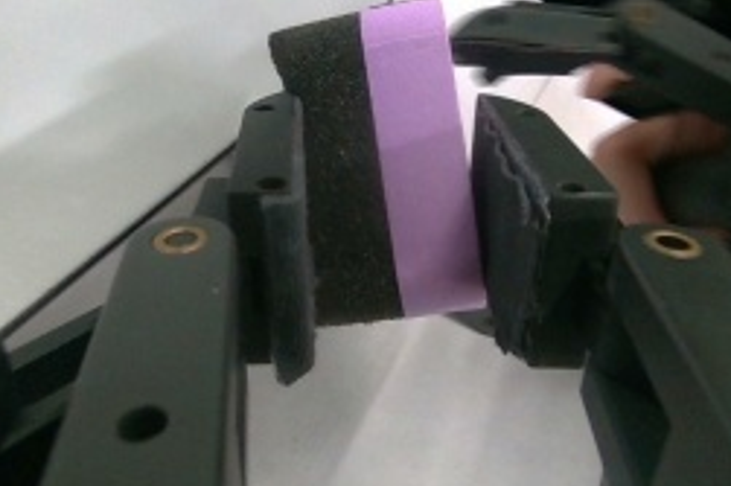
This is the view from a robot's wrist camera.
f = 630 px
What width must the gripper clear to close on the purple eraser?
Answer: 1.5cm
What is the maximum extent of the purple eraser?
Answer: 5.8cm
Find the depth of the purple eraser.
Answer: 11.6cm
